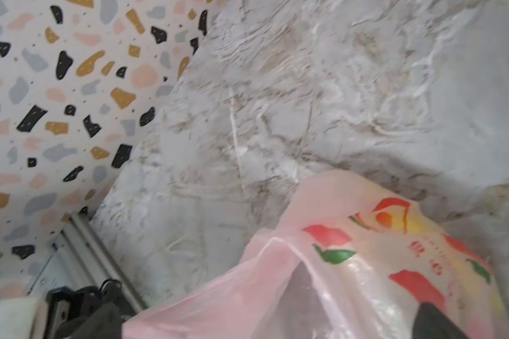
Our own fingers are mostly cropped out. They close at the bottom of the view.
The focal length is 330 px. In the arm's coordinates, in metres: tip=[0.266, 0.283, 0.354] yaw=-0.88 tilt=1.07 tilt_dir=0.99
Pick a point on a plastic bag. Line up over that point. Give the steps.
Plastic bag: at (336, 275)
Spot straight below the gripper: (390, 335)
Error right in the picture: about -0.031 m
Error up in the picture: about 0.036 m
Picture right, in the arm's axes = (cos(yaw), sin(yaw)) = (cos(-0.88), sin(-0.88)) = (0.637, -0.771)
Picture up, in the arm's axes = (-sin(yaw), cos(yaw)) = (0.771, 0.637)
Move = error right * picture right + error up * picture up = -0.031 * (0.637, -0.771) + 0.036 * (0.771, 0.637) = (0.008, 0.047) m
New position = tip + move = (0.266, 0.283) + (0.008, 0.047) = (0.274, 0.330) m
Length of the move = sqrt(0.008^2 + 0.047^2) = 0.048 m
Lined up to begin with (within 0.02 m)? 0.048 >= 0.02, so no
